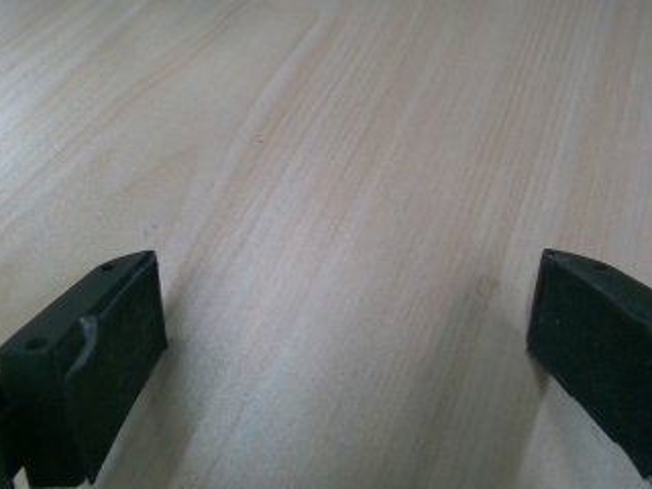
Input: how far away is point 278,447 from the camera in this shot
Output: 3.6 inches
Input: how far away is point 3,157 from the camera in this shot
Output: 4.8 inches
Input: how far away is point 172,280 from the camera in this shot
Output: 4.2 inches
